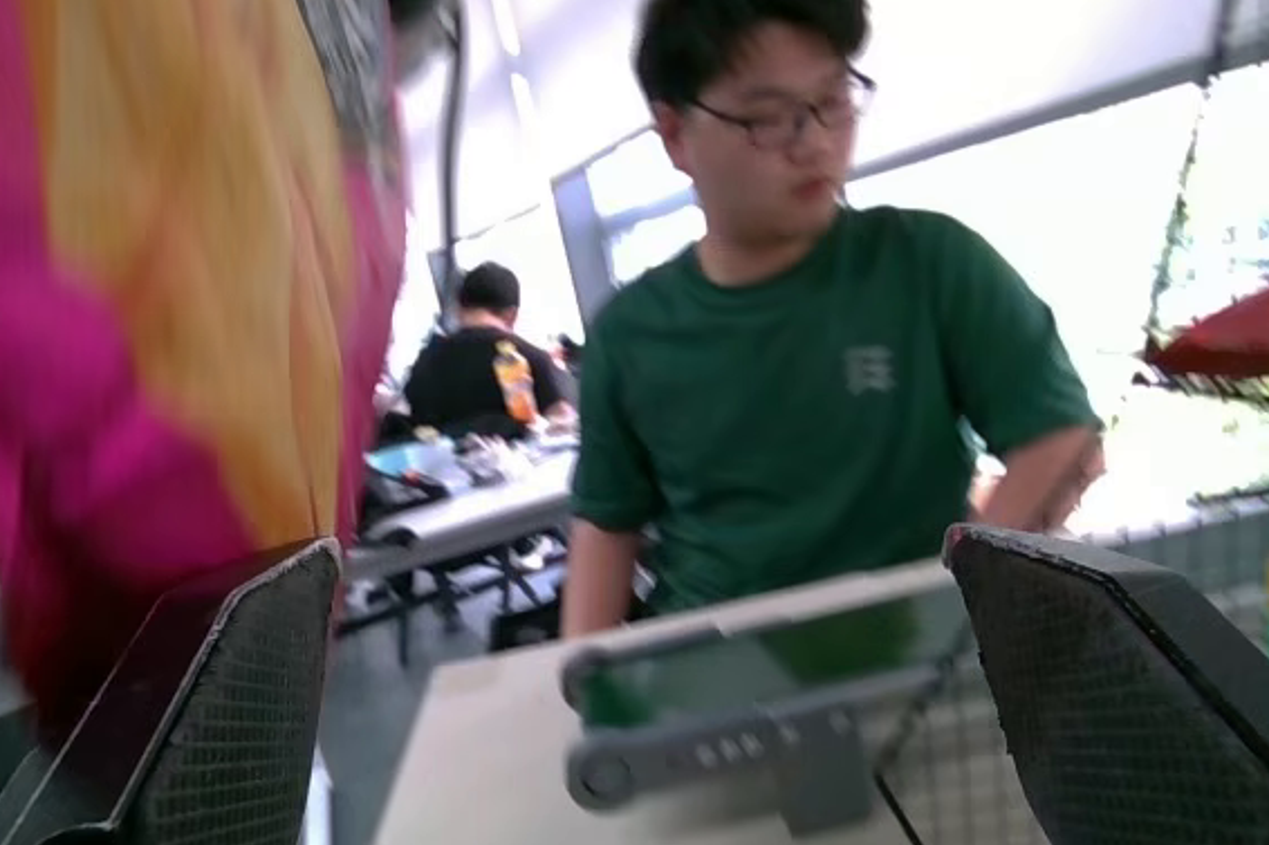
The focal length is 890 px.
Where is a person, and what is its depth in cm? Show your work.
Pixel: (826, 411)
Endpoints: (599, 311), (1052, 311)
Size in pixels = 1052 − 599 = 453 px
Physical size ≈ 43.0 cm
Distance from the camera = focal length × physical size / size in pixels = 890 × 43.0 / 453 = 84.5 cm
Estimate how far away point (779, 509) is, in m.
0.886
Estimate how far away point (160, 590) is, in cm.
8.2
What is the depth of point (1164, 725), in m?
0.068
